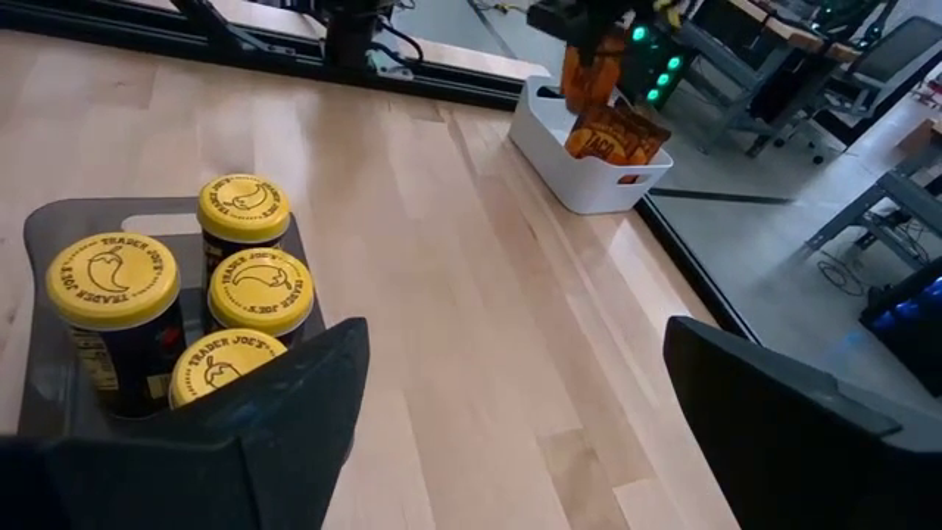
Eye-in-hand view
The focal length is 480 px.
**Question:** If the camera were pointing due north, would the yellow-lidded brown jar at (112, 274) be west or east of the yellow-lidded spice jar at (262, 281)?
a. east
b. west
**Answer:** b

**Question:** Would a gripper moving from the yellow-lidded spice jar at (262, 281) to the yellow-lidded brown jar at (112, 274) need to go leftward in the frame?
a. yes
b. no
**Answer:** a

